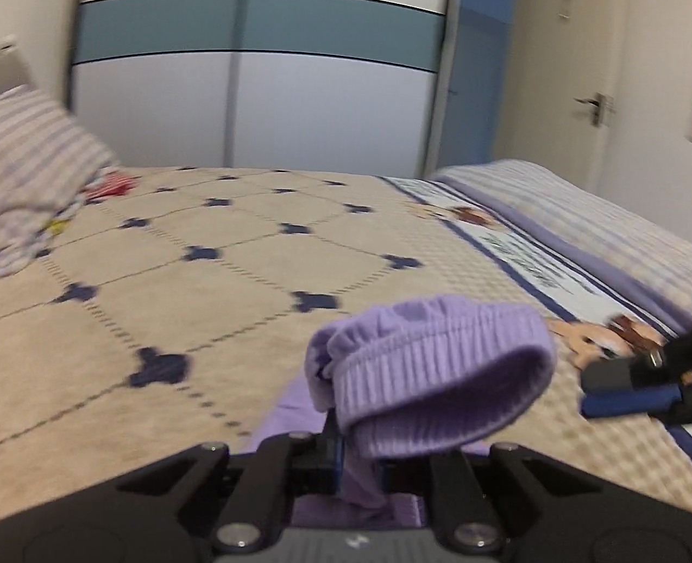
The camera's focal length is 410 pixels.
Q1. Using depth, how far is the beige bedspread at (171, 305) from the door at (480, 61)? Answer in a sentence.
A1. Measured point to point, the beige bedspread at (171, 305) and the door at (480, 61) are 2.83 meters apart.

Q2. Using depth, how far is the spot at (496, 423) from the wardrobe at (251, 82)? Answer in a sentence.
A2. Measured point to point, the spot at (496, 423) and the wardrobe at (251, 82) are 1.78 meters apart.

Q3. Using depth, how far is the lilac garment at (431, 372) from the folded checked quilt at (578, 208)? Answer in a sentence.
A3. Measured point to point, the lilac garment at (431, 372) and the folded checked quilt at (578, 208) are 1.06 meters apart.

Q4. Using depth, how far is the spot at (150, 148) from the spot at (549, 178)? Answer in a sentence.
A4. Measured point to point, the spot at (150, 148) and the spot at (549, 178) are 1.63 meters apart.

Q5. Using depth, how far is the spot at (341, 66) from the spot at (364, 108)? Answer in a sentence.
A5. Measured point to point, the spot at (341, 66) and the spot at (364, 108) are 0.22 meters apart.

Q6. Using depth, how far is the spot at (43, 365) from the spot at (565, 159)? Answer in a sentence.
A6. Measured point to point, the spot at (43, 365) and the spot at (565, 159) are 2.39 meters apart.

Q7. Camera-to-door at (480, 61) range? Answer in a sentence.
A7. The door at (480, 61) appears at a camera distance of 2.48 meters.

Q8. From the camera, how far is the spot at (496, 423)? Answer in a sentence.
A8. The spot at (496, 423) appears at a camera distance of 0.09 meters.

